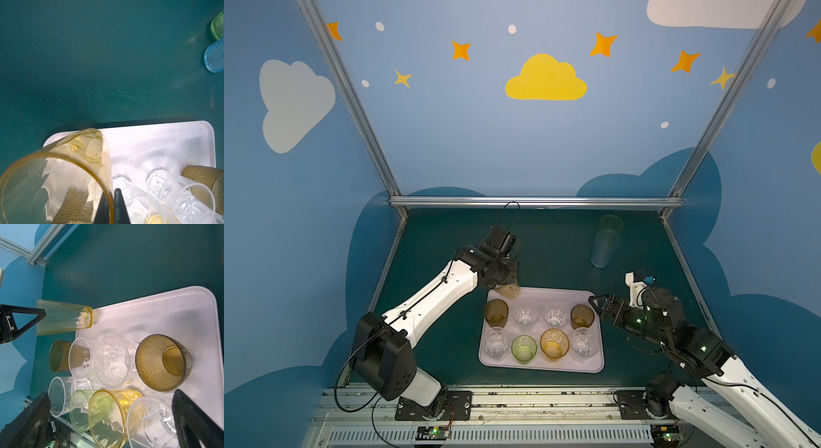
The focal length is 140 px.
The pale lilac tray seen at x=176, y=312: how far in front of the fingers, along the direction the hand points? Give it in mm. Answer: 182 mm in the pointing direction.
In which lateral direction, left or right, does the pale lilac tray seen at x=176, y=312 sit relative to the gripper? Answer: Looks like right.
